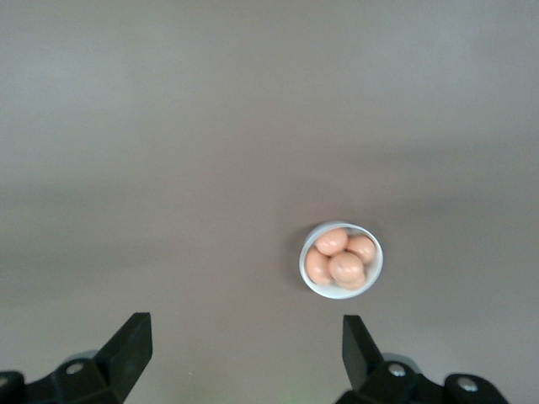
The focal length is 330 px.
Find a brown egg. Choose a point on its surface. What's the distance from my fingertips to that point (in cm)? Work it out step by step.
Where the fingertips would meet: pixel (250, 321), depth ≈ 16.4 cm
Brown egg: pixel (332, 241), depth ≈ 45.9 cm
Ahead = object depth − fingertip depth = 45.9 − 16.4 = 29.5 cm
Right of the fingertips ≈ 9.6 cm
Down from the fingertips ≈ -0.5 cm
Straight-line distance = √(ahead² + right² + down²) = √(29.5² + 9.6² + (-0.5)²) = 31.0 cm
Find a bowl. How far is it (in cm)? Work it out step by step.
Position in the image: (330, 290)
Opposite edges: (302, 248), (379, 273)
Apparent span = √((379 − 302)² + (273 − 248)²) = 81 px
True span ≈ 12.2 cm
Distance = focal length × true span ÷ apparent span = 330 × 12.2 ÷ 81 = 49.7 cm
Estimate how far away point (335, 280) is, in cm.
47.3
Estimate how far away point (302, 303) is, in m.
0.538
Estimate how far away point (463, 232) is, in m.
0.514
